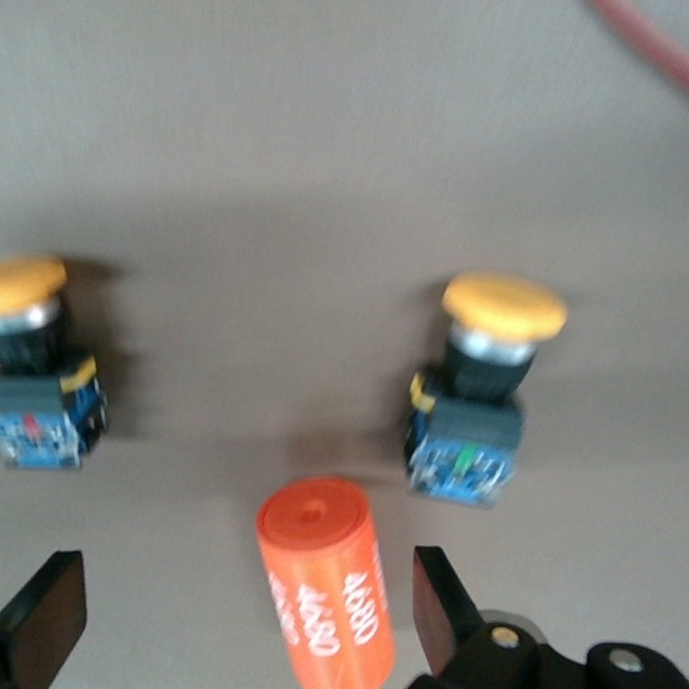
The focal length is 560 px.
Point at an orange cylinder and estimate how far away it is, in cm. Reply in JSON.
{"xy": [316, 530], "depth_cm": 21.0}
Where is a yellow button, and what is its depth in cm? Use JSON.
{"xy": [514, 309], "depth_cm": 17.4}
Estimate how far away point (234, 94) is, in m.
0.183
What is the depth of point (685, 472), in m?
0.219
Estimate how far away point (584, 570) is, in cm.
24.2
